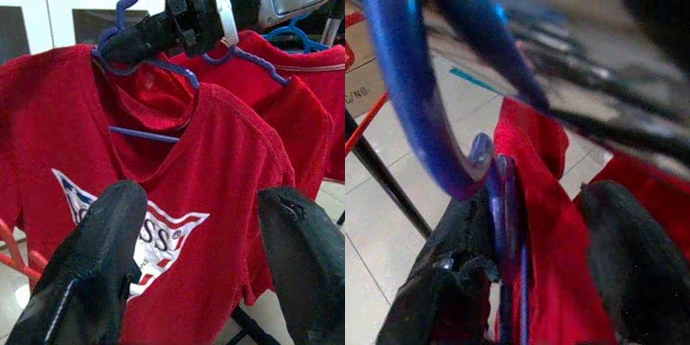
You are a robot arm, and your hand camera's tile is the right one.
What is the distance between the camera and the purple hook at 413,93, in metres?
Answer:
approx. 0.052 m
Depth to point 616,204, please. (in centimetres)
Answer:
approx. 8.1 cm
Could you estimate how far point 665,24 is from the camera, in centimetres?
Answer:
approx. 4.0 cm
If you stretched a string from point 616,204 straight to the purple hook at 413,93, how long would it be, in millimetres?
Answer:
approx. 60 mm
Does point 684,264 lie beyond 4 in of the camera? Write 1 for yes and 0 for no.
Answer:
0
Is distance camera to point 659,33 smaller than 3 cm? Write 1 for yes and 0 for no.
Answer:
0
